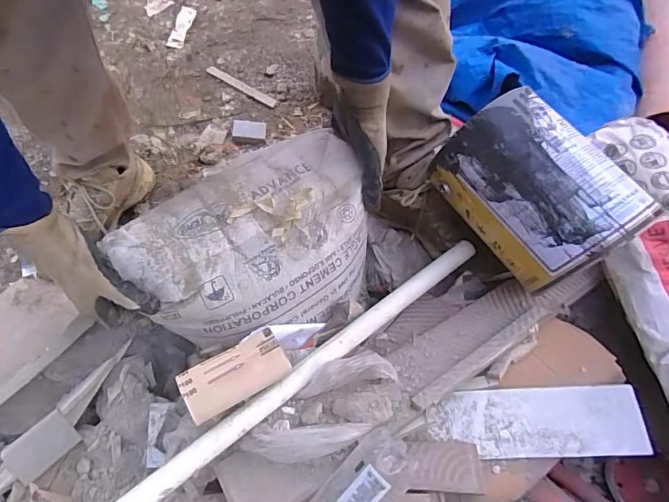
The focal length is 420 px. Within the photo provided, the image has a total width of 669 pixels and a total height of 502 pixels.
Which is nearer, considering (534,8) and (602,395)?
(602,395)

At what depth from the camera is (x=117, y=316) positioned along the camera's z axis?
486mm

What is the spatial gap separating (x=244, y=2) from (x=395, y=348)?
3.703ft

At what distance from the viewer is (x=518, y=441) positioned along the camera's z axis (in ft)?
1.720

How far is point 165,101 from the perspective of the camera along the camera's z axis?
98.5cm

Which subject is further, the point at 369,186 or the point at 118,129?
the point at 118,129

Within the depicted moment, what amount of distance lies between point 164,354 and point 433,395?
394 millimetres

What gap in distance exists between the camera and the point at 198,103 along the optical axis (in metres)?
0.992

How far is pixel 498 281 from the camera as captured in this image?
0.645m

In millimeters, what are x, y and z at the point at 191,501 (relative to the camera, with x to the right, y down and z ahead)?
(-166, 287, 488)

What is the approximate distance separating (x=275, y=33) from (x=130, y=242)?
911 mm

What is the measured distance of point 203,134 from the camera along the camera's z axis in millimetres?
921

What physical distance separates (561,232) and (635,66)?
627 millimetres

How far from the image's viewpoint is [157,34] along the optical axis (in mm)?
1091

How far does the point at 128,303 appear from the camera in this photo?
1.419 feet

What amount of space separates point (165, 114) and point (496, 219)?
790 millimetres

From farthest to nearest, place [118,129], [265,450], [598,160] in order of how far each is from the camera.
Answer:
[118,129], [598,160], [265,450]

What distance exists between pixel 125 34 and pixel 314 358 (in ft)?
3.454

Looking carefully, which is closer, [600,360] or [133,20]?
[600,360]

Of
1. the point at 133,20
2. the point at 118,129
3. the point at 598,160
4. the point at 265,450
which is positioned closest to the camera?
the point at 265,450

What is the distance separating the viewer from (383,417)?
46.3 centimetres

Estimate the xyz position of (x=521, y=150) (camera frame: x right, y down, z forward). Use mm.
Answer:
(207, -114, 499)

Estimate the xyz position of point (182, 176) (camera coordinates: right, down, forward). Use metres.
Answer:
(-0.334, -0.163, 0.884)
